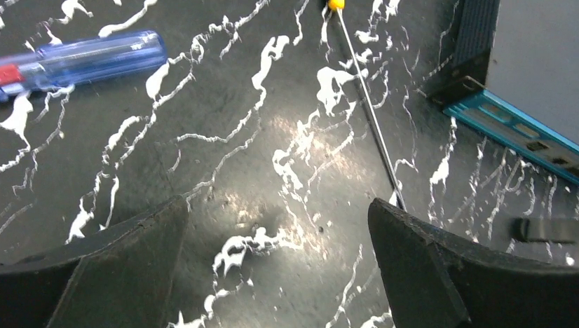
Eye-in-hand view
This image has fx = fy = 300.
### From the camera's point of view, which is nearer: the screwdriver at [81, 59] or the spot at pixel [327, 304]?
screwdriver at [81, 59]

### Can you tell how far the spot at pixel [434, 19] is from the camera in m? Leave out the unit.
0.303

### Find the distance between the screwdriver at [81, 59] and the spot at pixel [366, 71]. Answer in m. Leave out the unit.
0.210

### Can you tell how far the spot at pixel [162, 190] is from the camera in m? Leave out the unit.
0.191

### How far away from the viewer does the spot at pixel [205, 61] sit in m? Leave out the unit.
0.217

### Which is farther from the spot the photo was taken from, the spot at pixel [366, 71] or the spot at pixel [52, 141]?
spot at pixel [366, 71]

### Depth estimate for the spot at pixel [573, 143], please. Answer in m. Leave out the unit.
0.272

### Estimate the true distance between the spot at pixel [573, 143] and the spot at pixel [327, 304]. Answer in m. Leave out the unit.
0.261

